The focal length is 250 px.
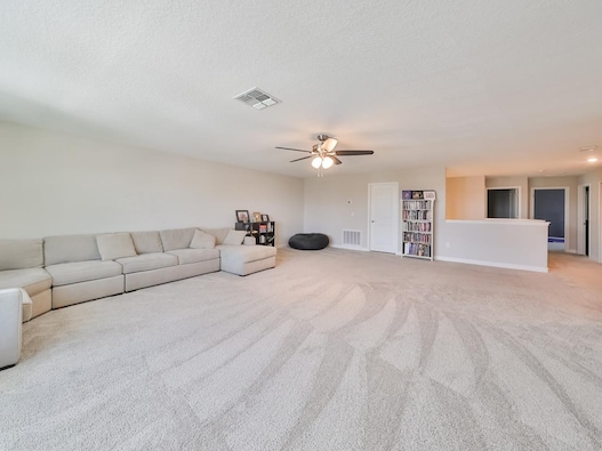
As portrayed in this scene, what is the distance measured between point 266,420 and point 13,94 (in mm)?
3725

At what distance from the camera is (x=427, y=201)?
241 inches

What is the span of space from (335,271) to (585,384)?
3405 mm

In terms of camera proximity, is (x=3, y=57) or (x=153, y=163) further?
(x=153, y=163)

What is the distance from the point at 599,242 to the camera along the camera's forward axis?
227 inches

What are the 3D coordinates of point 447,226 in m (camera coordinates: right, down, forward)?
(3.46, 0.03, 6.01)

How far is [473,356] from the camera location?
2.02 meters

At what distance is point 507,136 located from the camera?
3.57 metres

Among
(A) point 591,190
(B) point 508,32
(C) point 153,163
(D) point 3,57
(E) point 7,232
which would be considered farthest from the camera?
(A) point 591,190

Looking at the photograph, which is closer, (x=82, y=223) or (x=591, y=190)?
(x=82, y=223)

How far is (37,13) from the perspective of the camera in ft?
4.82

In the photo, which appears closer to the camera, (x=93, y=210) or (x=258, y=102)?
(x=258, y=102)

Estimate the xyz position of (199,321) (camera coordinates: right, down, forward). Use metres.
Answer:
(-1.07, 1.00, 2.66)

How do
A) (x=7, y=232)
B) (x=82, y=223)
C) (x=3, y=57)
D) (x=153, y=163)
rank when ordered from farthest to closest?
(x=153, y=163) > (x=82, y=223) > (x=7, y=232) > (x=3, y=57)

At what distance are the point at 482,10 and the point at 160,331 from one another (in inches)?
133

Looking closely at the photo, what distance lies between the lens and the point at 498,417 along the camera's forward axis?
1.43 meters

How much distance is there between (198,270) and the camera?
4.40 metres

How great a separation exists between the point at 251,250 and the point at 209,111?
2.58m

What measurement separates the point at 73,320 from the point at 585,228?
10508 millimetres

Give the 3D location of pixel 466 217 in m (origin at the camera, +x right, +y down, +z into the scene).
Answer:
(4.81, -0.23, 7.37)

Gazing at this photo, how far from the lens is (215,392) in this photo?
1.63 meters

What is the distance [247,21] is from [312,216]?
679cm

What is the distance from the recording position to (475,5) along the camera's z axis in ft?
4.44
